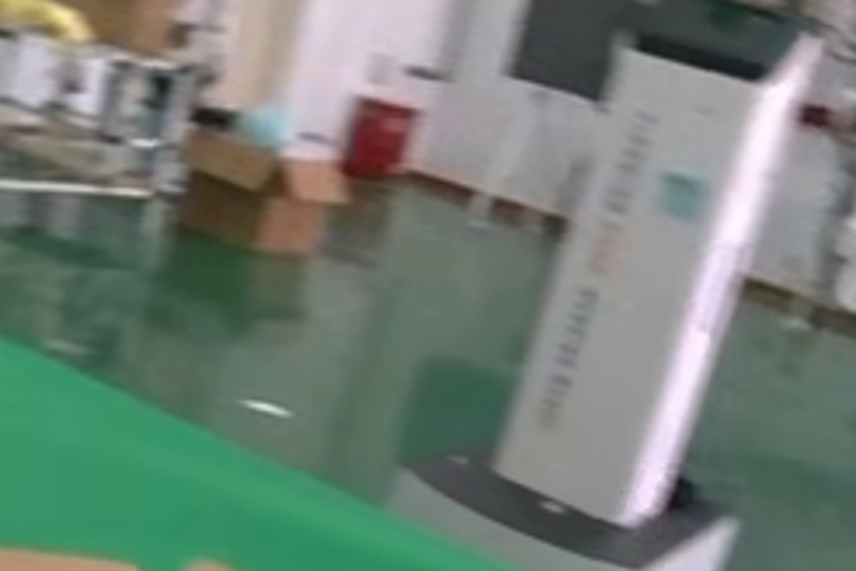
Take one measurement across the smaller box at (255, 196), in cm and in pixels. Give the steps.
Real size ≈ 61.9 cm
Edge pixels: (188, 181), (330, 214)
Apparent size = √((330 − 188)² + (214 − 181)²) = 146 px
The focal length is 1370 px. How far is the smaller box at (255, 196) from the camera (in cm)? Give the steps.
Depth = focal length × real size ÷ apparent size = 1370 × 61.9 ÷ 146 = 580.8 cm
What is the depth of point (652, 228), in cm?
244.6
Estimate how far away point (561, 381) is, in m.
2.565
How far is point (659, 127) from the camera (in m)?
2.414
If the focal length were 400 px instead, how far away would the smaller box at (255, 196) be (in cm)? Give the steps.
Depth = focal length × real size ÷ apparent size = 400 × 61.9 ÷ 146 = 169.6 cm
